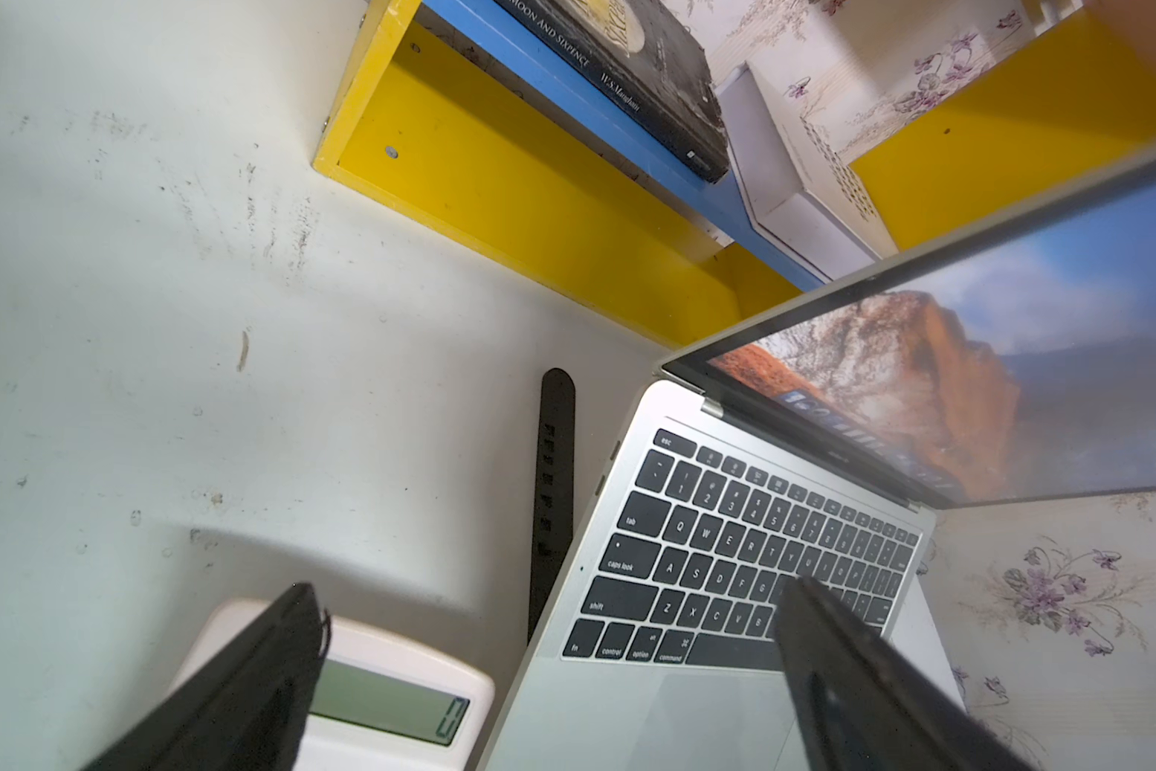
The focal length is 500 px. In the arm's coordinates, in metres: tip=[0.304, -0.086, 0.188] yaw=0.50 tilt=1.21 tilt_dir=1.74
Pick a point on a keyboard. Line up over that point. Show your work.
Keyboard: at (722, 527)
Going straight down, the gripper lands at: (272, 654)
Gap right in the picture ≈ 0.153 m
Gap up in the picture ≈ 0.049 m
Picture right, in the arm's axes = (cos(yaw), sin(yaw)) = (cos(0.50), sin(0.50)) = (0.878, 0.479)
Picture up, in the arm's axes = (-sin(yaw), cos(yaw)) = (-0.479, 0.878)
Move = gap right · picture right + gap up · picture up = 0.153 · (0.878, 0.479) + 0.049 · (-0.479, 0.878) = (0.111, 0.116) m
Goal = tip + move = (0.304, -0.086) + (0.111, 0.116) = (0.415, 0.030) m
Distance to move = √(0.111² + 0.116²) = 0.161 m
Lined up already (within 0.02 m)? 0.161 ≥ 0.02, so no
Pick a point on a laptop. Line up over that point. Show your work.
Laptop: at (1049, 357)
Going straight down, the gripper lands at: (272, 654)
Gap right in the picture ≈ 0.164 m
Gap up in the picture ≈ 0.079 m
Picture right, in the arm's axes = (cos(yaw), sin(yaw)) = (cos(0.50), sin(0.50)) = (0.878, 0.479)
Picture up, in the arm's axes = (-sin(yaw), cos(yaw)) = (-0.479, 0.878)
Move = gap right · picture right + gap up · picture up = 0.164 · (0.878, 0.479) + 0.079 · (-0.479, 0.878) = (0.106, 0.148) m
Goal = tip + move = (0.304, -0.086) + (0.106, 0.148) = (0.410, 0.062) m
Distance to move = √(0.106² + 0.148²) = 0.182 m
Lined up already (within 0.02 m)? 0.182 ≥ 0.02, so no
